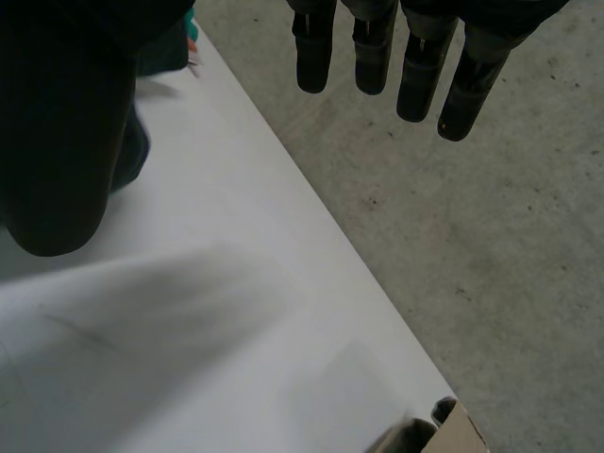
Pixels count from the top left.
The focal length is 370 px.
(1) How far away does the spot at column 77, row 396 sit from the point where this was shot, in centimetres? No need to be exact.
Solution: Around 19 centimetres.
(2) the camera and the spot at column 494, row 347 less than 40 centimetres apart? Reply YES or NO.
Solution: NO
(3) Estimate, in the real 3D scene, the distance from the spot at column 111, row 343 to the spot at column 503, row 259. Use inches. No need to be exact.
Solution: approx 22 inches
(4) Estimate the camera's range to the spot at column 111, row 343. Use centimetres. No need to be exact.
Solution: I'd estimate 22 centimetres.
